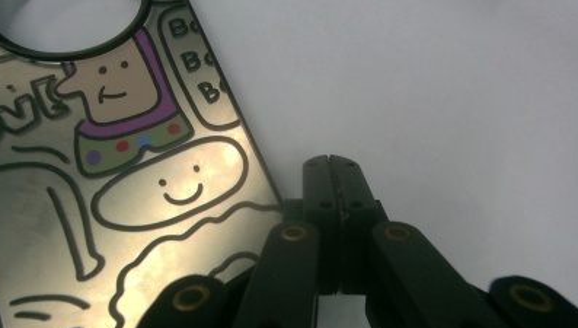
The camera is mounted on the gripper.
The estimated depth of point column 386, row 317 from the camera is 61 mm.
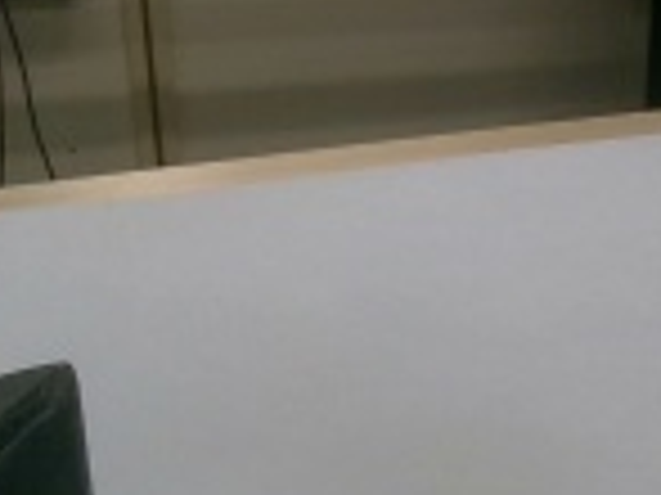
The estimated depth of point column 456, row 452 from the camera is 258 mm.
